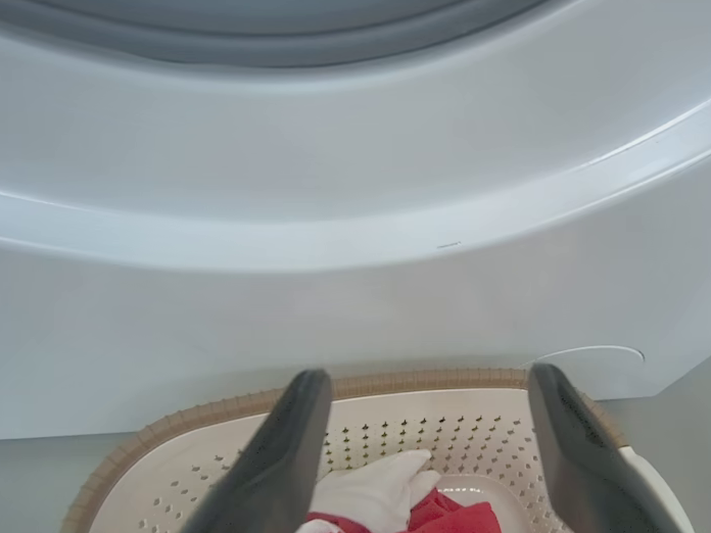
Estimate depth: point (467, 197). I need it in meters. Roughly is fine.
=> About 0.21 m from the camera.
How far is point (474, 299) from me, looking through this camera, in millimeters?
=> Roughly 247 mm from the viewpoint.
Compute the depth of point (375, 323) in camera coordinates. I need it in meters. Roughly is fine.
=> 0.26 m, roughly.
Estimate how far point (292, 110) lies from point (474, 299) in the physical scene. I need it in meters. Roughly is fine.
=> It's about 0.12 m.
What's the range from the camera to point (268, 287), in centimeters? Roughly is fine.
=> 23 cm from the camera.
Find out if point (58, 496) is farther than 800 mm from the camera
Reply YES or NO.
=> NO
